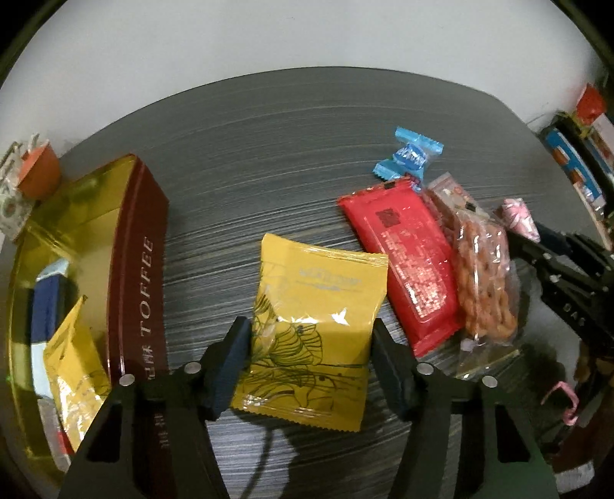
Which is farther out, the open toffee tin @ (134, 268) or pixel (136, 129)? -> pixel (136, 129)
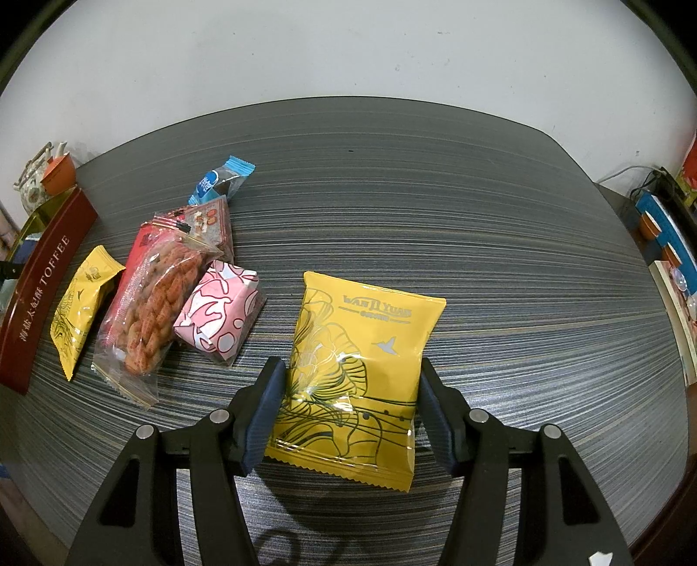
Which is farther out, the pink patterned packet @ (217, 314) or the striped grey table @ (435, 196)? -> striped grey table
